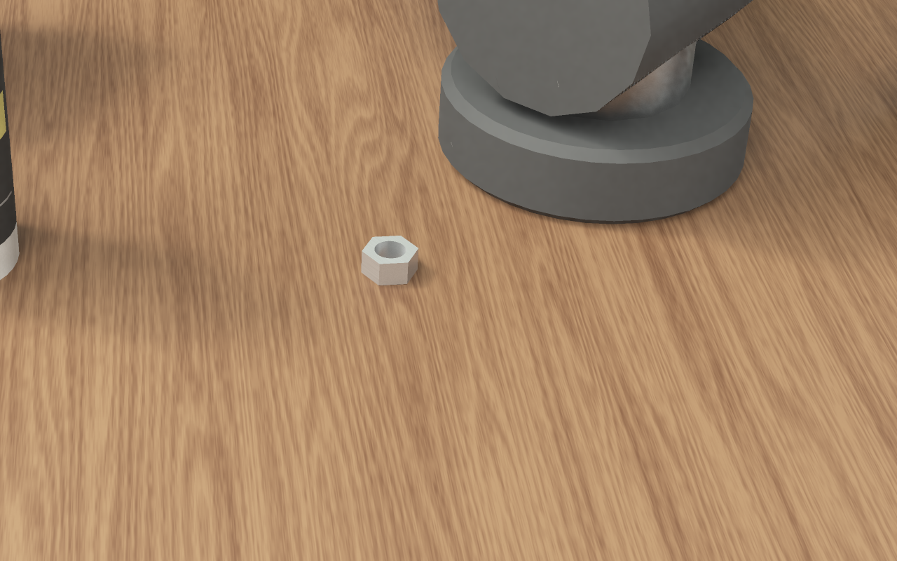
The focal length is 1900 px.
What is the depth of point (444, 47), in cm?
90.3
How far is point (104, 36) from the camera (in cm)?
89.4
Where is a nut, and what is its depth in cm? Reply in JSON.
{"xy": [389, 260], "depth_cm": 72.9}
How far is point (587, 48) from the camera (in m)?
0.74
